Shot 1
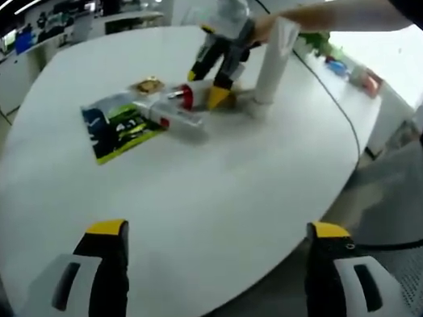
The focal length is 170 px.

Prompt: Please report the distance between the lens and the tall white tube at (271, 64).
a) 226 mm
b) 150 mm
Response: a

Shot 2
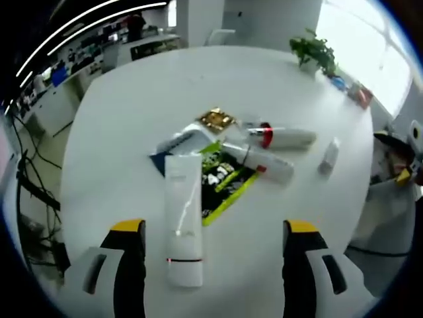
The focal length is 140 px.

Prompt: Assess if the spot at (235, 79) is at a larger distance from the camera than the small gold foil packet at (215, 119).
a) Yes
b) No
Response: a

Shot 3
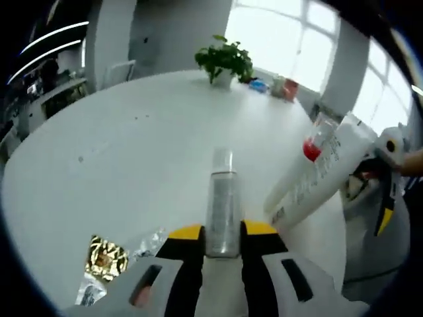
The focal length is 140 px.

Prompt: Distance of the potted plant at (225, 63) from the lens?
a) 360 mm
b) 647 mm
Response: b

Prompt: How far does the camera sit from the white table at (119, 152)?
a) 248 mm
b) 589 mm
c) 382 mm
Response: a

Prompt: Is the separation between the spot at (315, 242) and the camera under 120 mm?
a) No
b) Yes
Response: a

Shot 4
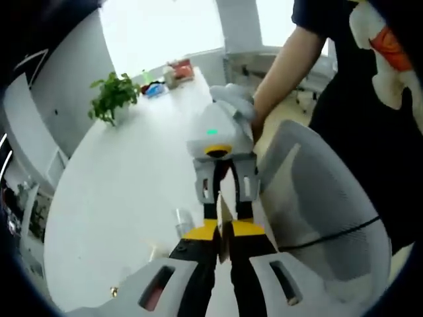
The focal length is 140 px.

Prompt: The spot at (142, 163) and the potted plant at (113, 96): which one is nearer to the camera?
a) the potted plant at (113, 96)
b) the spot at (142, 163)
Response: b

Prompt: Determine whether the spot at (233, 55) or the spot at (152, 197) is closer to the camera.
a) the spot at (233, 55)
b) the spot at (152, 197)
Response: b

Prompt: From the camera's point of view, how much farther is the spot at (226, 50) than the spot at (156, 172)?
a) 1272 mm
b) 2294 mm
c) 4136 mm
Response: a

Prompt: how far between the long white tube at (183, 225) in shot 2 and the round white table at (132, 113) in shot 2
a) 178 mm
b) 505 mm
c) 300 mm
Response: c

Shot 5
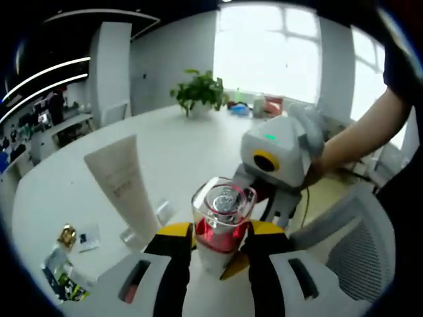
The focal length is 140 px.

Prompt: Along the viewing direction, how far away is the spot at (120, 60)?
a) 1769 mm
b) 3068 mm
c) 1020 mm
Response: a

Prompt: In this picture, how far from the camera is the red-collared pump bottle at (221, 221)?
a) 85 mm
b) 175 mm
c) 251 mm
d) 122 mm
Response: a

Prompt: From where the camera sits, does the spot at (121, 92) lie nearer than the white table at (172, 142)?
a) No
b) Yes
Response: a

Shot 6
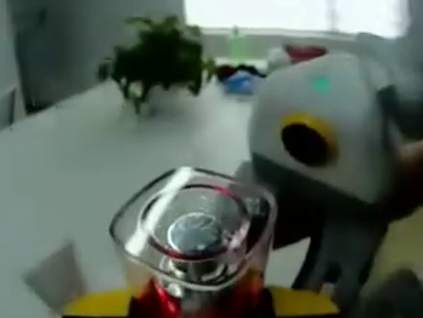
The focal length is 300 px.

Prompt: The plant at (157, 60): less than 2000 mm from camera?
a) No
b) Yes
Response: b

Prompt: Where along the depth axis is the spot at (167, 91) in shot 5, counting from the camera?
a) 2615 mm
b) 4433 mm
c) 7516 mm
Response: a

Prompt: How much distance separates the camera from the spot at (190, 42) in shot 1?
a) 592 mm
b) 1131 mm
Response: a

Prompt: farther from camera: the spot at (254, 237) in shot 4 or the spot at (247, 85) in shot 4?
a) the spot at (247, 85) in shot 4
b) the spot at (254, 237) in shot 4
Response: a

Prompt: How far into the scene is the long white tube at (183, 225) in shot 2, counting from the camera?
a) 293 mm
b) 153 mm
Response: b

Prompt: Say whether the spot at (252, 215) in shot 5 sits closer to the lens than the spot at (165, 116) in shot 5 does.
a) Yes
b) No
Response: a

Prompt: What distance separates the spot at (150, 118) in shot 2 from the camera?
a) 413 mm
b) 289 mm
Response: b

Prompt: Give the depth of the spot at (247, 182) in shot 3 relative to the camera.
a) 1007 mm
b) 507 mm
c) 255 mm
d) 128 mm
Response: c

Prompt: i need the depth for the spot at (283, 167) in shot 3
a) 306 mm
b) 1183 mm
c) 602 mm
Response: a

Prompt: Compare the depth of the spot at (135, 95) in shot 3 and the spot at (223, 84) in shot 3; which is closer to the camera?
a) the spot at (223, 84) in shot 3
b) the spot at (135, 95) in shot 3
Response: b

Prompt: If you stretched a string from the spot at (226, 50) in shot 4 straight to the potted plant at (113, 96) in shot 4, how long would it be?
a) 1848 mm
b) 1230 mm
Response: a

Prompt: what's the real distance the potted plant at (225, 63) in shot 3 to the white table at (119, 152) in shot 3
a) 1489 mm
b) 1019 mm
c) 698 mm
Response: c

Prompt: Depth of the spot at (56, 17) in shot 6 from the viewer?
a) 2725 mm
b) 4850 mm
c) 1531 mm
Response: a

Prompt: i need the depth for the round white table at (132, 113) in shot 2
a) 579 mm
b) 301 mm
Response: b

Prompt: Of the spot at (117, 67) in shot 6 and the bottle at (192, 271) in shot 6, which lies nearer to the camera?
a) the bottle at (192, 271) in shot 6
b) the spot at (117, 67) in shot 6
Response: a

